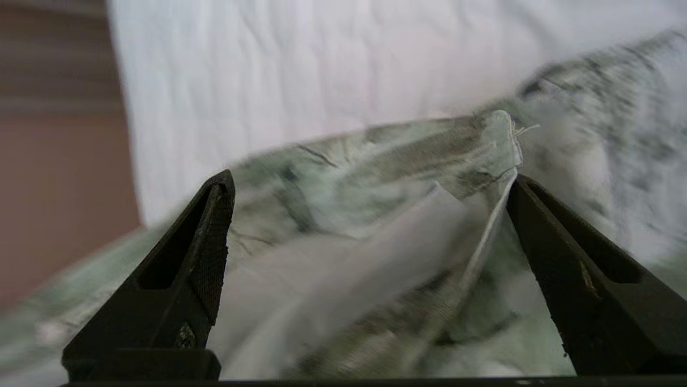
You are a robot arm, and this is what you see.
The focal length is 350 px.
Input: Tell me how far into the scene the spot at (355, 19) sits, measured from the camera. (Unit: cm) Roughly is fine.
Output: 27
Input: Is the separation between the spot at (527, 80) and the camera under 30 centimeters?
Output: Yes.
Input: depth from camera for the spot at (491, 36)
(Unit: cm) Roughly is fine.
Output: 19
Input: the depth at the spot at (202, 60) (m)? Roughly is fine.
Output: 0.44
